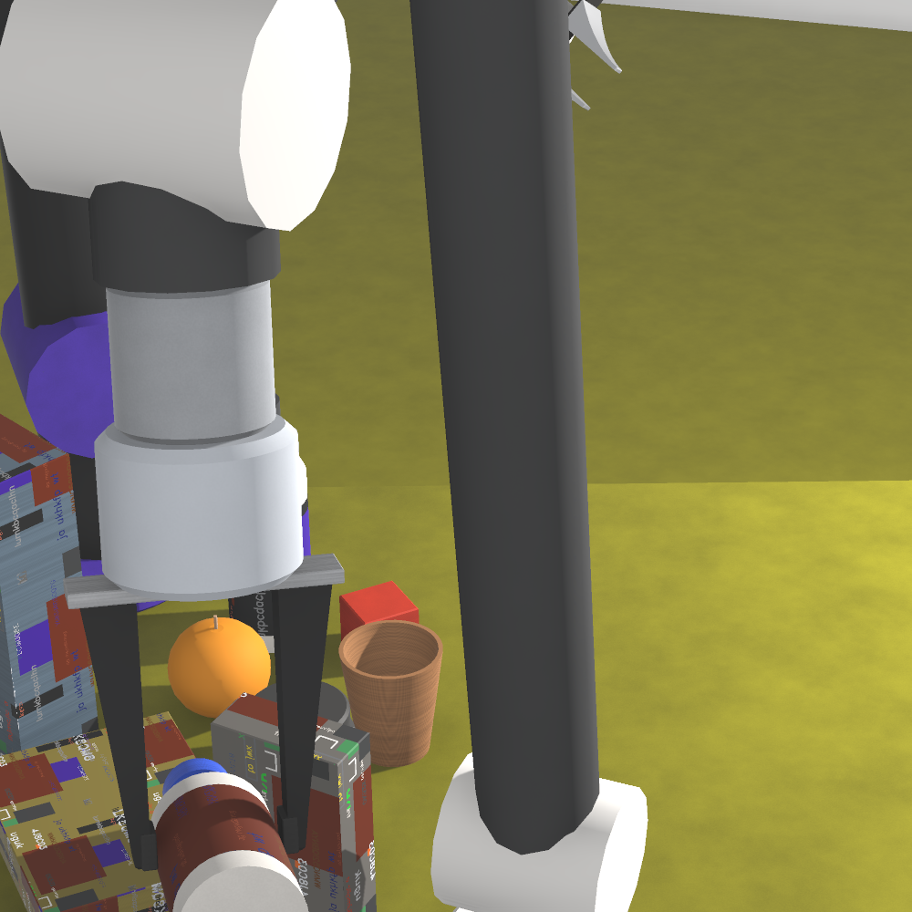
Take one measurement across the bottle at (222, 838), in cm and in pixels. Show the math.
Actual size ≈ 4.9 cm
Edges: (157, 847), (277, 831)
Size in pixels = sqrt((277 - 157)^2 + (847 - 831)^2) = 121 px
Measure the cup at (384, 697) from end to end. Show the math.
Actual size ≈ 9.8 cm
Edges: (375, 763), (395, 620)
Size in pixels = sqrt((395 - 375)^2 + (763 - 620)^2) = 144 px
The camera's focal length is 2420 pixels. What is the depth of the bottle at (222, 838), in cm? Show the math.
Depth = focal length * actual size / size in pixels = 2420 * 4.9 / 121 = 98.0 cm
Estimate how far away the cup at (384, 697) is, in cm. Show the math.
Depth = focal length * actual size / size in pixels = 2420 * 9.8 / 144 = 164.7 cm
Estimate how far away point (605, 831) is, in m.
1.351
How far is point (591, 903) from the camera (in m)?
1.348
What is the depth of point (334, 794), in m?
1.388
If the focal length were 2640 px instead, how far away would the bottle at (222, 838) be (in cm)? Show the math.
Depth = focal length * actual size / size in pixels = 2640 * 4.9 / 121 = 106.9 cm
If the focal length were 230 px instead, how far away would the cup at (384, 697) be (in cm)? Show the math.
Depth = focal length * actual size / size in pixels = 230 * 9.8 / 144 = 15.7 cm
